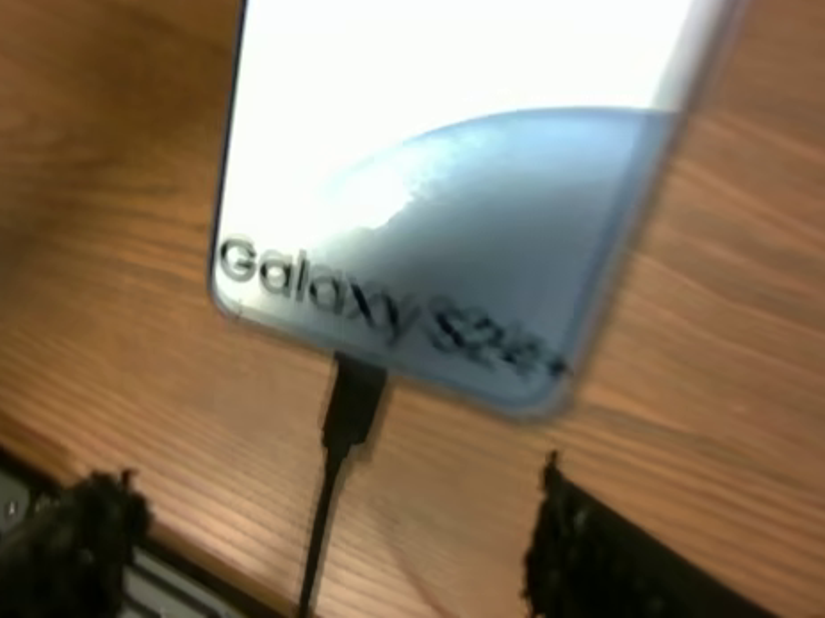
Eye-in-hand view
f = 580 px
The distance from the gripper fingertips to the phone seen at (x=458, y=104) is what?
1: 0.068 m
2: 0.040 m
1: 0.068 m
